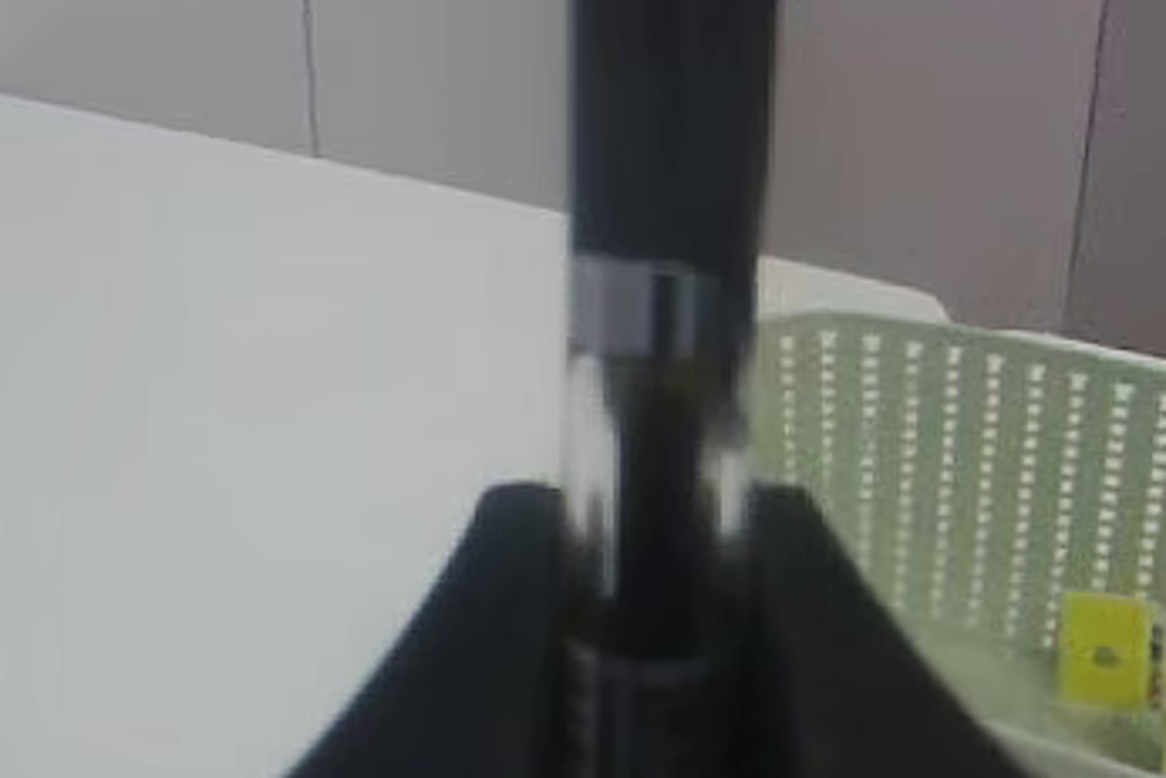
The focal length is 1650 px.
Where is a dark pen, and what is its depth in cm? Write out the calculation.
Location: (675, 95)
Endpoints: (571, 226), (760, 233)
Size in pixels = sqrt((760 - 571)**2 + (233 - 226)**2) = 189 px
Physical size ~ 1.0 cm
Depth = focal length * physical size / size in pixels = 1650 * 1.0 / 189 = 8.7 cm
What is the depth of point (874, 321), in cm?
45.7
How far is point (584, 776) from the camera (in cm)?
8.8
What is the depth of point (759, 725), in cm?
9.2
